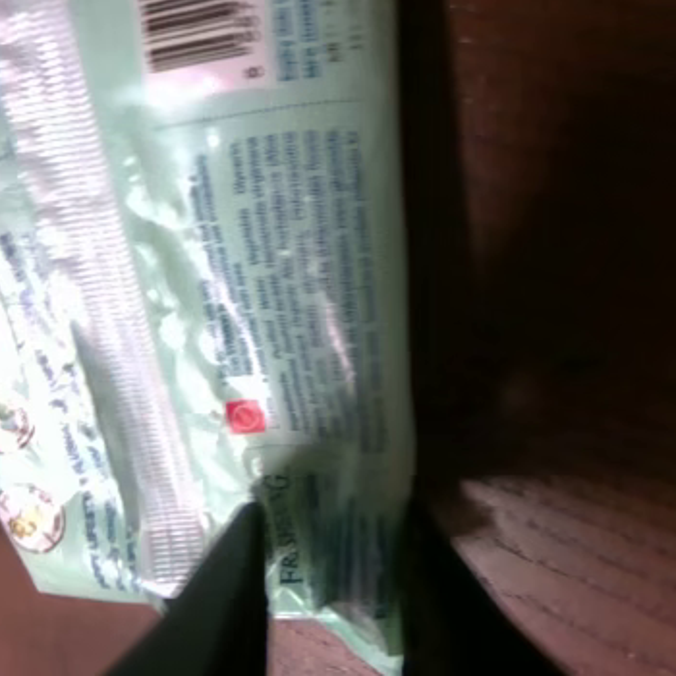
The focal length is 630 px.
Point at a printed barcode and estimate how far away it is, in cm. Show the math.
Position in the image: (199, 12)
Endpoints: (143, 29), (261, 29)
Apparent size = 261 - 143 = 118 px
Real size: about 1.4 cm
Distance = focal length * real size / apparent size = 630 * 1.4 / 118 = 7.5 cm
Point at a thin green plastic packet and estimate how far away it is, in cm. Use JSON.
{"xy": [153, 124], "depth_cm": 7.6}
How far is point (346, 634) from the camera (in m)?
0.094
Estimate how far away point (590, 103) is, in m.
0.081
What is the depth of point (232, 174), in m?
0.075
